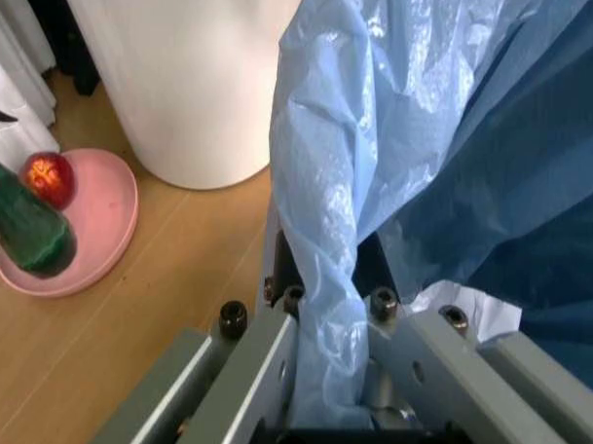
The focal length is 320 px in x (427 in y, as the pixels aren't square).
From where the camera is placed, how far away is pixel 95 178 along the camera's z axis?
557 millimetres

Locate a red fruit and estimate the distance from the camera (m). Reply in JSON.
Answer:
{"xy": [50, 177], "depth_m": 0.482}

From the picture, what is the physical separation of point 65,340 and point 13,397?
74 millimetres

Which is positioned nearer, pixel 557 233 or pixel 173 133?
pixel 557 233

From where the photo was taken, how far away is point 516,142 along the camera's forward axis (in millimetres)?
190

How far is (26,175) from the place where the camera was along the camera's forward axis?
1.541 ft

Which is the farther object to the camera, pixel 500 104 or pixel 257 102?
pixel 257 102

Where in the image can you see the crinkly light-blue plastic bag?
[327,219]

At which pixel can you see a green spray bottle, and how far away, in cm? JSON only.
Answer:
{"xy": [24, 227], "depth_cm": 42.5}

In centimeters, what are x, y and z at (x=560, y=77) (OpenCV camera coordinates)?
(13.7, -5.6, 16.2)

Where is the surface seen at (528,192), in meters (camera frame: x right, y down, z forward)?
(0.145, -0.014, 0.196)

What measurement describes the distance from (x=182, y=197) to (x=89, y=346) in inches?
8.86

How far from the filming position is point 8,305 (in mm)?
470

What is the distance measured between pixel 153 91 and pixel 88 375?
1.025 feet

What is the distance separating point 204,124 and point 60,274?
286mm

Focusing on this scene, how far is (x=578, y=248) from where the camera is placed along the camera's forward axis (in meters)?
0.193

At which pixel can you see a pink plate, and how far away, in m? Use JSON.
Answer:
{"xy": [94, 227], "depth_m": 0.524}

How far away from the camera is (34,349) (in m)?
0.449

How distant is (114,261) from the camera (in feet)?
1.620

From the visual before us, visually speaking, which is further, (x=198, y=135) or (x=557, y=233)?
(x=198, y=135)

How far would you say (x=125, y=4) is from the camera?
1.169ft
